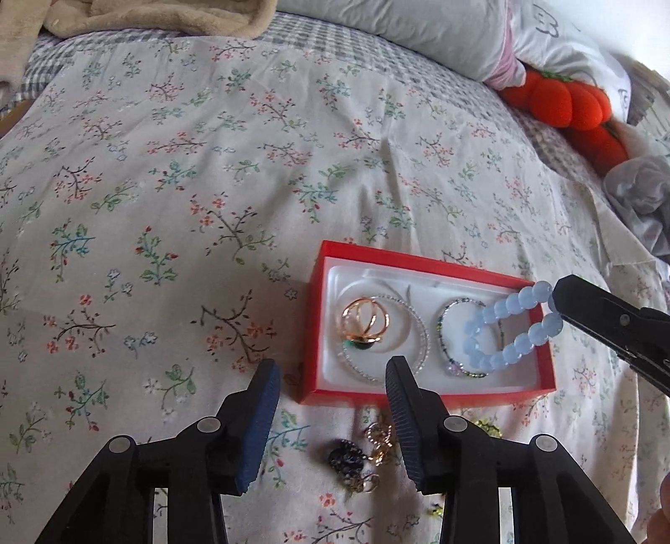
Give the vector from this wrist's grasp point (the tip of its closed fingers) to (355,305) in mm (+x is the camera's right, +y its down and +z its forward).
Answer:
(12, -21, 54)

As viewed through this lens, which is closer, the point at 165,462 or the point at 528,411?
the point at 165,462

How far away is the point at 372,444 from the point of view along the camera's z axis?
0.193 meters

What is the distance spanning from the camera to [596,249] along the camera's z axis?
41.6cm

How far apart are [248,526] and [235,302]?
0.501 ft

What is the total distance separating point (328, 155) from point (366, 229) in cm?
11.5

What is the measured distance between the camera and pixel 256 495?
0.154 meters

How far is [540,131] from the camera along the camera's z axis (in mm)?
581

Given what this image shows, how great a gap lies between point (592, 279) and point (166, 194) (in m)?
0.566

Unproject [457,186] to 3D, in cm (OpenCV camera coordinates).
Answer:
(15.8, -12.5, 36.9)

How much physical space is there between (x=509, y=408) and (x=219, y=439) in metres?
0.252

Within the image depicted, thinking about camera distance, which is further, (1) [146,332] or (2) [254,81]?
(2) [254,81]

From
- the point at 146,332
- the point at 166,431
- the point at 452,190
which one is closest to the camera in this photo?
the point at 166,431

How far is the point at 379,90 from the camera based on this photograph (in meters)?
0.369

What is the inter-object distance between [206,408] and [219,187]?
0.601 feet

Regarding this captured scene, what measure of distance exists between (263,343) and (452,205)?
25.1 cm

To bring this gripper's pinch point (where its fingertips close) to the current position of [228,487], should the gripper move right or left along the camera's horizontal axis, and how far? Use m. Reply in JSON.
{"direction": "left", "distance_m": 0.027}

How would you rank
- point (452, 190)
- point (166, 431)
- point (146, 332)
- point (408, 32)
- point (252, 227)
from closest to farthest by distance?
point (166, 431)
point (146, 332)
point (252, 227)
point (452, 190)
point (408, 32)

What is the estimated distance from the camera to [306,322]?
21.7cm

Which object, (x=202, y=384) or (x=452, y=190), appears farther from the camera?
(x=452, y=190)

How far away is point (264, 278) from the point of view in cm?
22.1

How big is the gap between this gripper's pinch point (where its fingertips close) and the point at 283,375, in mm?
80

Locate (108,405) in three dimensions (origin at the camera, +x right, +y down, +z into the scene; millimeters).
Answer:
(-146, 79, 147)

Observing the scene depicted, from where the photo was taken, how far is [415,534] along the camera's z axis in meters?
0.155

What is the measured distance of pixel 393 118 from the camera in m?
0.374

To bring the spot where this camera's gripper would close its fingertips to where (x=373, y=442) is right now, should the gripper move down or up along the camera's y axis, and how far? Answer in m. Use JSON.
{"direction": "down", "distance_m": 0.078}

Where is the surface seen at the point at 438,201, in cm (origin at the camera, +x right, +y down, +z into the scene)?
(11.2, -8.9, 31.9)
